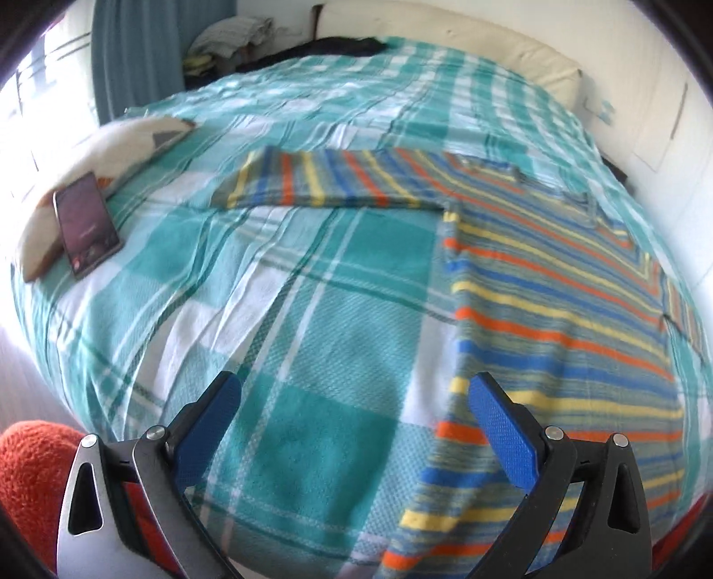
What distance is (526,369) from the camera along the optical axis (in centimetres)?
15.7

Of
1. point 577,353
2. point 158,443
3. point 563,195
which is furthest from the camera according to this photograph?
point 563,195

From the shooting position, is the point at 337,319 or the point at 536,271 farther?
the point at 536,271

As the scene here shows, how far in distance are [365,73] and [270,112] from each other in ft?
2.676

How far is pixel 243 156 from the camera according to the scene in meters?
0.299

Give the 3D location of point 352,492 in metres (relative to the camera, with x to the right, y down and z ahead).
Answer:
(0.000, 0.103, 0.117)

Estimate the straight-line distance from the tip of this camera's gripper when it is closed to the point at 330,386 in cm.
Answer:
2.7

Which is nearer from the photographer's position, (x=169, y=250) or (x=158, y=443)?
(x=158, y=443)

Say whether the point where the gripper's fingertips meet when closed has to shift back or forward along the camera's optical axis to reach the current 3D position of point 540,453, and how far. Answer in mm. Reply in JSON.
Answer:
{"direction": "back", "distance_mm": 78}

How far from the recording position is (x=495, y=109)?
0.740m

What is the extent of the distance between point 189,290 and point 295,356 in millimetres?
97

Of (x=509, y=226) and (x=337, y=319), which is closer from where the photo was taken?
(x=337, y=319)

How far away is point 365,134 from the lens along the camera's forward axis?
1.121 ft

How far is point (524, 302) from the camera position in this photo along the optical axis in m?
0.192

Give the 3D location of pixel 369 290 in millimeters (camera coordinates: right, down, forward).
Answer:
(12, -3, 189)

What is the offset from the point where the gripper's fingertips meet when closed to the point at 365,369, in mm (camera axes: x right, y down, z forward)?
(8, 9, 26)

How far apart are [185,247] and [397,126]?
1.218ft

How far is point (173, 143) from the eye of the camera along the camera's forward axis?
326mm

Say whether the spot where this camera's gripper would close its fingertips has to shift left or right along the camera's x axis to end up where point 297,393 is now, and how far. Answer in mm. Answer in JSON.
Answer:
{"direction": "left", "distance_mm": 30}

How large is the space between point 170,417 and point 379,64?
1468 mm

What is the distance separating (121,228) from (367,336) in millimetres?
289

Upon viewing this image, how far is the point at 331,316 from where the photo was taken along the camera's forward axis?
17.5 centimetres

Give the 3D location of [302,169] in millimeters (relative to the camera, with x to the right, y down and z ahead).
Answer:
(-56, -143, 283)

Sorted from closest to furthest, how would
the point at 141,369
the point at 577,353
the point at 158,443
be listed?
the point at 158,443 → the point at 141,369 → the point at 577,353

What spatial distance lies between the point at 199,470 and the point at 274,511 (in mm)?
75

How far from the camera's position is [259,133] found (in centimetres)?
33.7

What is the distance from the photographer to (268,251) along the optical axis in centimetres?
20.4
